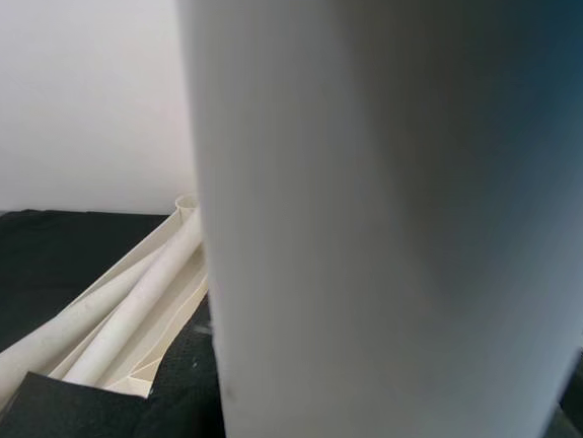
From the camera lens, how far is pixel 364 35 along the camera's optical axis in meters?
0.075

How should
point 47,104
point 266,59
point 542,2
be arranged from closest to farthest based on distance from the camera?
point 542,2
point 266,59
point 47,104

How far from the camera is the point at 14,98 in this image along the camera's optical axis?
57.5 cm

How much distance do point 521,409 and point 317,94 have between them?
0.067 metres

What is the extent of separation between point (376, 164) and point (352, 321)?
0.028 meters

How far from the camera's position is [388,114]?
72 millimetres

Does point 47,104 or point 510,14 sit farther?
point 47,104

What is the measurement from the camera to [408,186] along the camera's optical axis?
0.229ft

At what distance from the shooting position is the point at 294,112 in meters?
0.092

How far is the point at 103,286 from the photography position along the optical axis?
0.489m

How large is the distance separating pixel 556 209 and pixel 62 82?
0.635m

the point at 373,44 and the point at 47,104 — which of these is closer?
the point at 373,44

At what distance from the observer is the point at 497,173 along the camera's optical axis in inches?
2.66

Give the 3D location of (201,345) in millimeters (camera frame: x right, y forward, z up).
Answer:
(-14, 66, -20)

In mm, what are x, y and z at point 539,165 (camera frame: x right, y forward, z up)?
(42, 70, 9)

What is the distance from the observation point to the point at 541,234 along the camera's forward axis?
78 mm

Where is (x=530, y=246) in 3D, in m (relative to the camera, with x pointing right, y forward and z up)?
(0.043, 0.074, -0.005)

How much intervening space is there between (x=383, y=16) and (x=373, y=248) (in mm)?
41

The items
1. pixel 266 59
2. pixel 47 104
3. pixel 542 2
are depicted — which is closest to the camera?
pixel 542 2

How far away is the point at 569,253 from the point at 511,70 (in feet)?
0.281

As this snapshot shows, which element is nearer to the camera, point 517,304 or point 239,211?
point 517,304

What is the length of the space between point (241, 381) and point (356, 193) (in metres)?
0.039

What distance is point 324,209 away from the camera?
0.259ft
